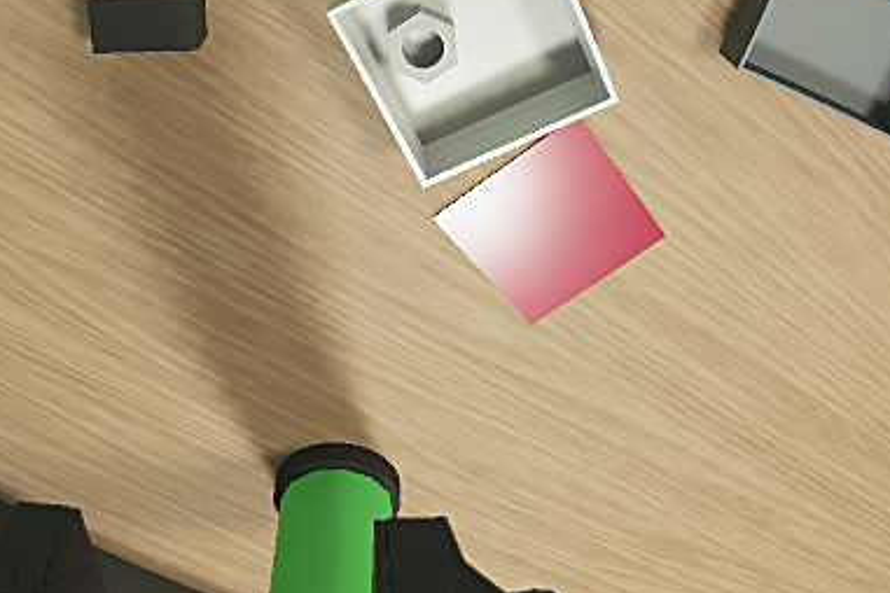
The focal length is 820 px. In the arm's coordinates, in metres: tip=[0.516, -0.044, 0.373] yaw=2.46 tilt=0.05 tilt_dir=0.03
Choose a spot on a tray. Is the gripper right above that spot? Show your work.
Tray: at (496, 43)
Going straight down, the gripper lands at: (332, 18)
Gap right in the image ≈ 0.081 m
Gap up in the image ≈ -0.010 m
Image right, in the arm's axes = (cos(yaw), sin(yaw)) = (cos(2.46), sin(2.46)) = (-0.777, 0.630)
Image up, in the arm's axes = (-sin(yaw), cos(yaw)) = (-0.630, -0.777)
Move = gap right × image right + gap up × image up = 0.081 × (-0.777, 0.630) + (-0.010) × (-0.630, -0.777) = (-0.057, 0.059) m
Target = tip + move = (0.516, -0.044) + (-0.057, 0.059) = (0.459, 0.015) m
Distance to move = √((-0.057)² + 0.059²) = 0.082 m
Lined up (within 0.02 m)? 0.082 ≥ 0.02, so no
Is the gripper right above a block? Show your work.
Block: at (148, 19)
Going straight down, the gripper lands at: (332, 18)
Gap right in the image ≈ -0.087 m
Gap up in the image ≈ 0.008 m
Image right, in the arm's axes = (cos(yaw), sin(yaw)) = (cos(2.46), sin(2.46)) = (-0.777, 0.630)
Image up, in the arm's axes = (-sin(yaw), cos(yaw)) = (-0.630, -0.777)
Move = gap right × image right + gap up × image up = -0.087 × (-0.777, 0.630) + 0.008 × (-0.630, -0.777) = (0.063, -0.061) m
Target = tip + move = (0.516, -0.044) + (0.063, -0.061) = (0.579, -0.105) m
Distance to move = √(0.063² + (-0.061)²) = 0.088 m
Lined up (within 0.02 m)? 0.088 ≥ 0.02, so no
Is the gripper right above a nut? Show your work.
Nut: at (428, 64)
Going straight down, the gripper lands at: (332, 18)
Gap right in the image ≈ 0.047 m
Gap up in the image ≈ -0.018 m
Image right, in the arm's axes = (cos(yaw), sin(yaw)) = (cos(2.46), sin(2.46)) = (-0.777, 0.630)
Image up, in the arm's axes = (-sin(yaw), cos(yaw)) = (-0.630, -0.777)
Move = gap right × image right + gap up × image up = 0.047 × (-0.777, 0.630) + (-0.018) × (-0.630, -0.777) = (-0.025, 0.044) m
Target = tip + move = (0.516, -0.044) + (-0.025, 0.044) = (0.491, 0.000) m
Distance to move = √((-0.025)² + 0.044²) = 0.051 m
Lined up (within 0.02 m)? 0.051 ≥ 0.02, so no
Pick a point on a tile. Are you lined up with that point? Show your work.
Tile: at (550, 222)
Going straight down, the gripper lands at: (332, 18)
Gap right in the image ≈ 0.121 m
Gap up in the image ≈ -0.114 m
Image right, in the arm's axes = (cos(yaw), sin(yaw)) = (cos(2.46), sin(2.46)) = (-0.777, 0.630)
Image up, in the arm's axes = (-sin(yaw), cos(yaw)) = (-0.630, -0.777)
Move = gap right × image right + gap up × image up = 0.121 × (-0.777, 0.630) + (-0.114) × (-0.630, -0.777) = (-0.022, 0.165) m
Target = tip + move = (0.516, -0.044) + (-0.022, 0.165) = (0.494, 0.121) m
Distance to move = √((-0.022)² + 0.165²) = 0.166 m
Lined up (within 0.02 m)? 0.166 ≥ 0.02, so no
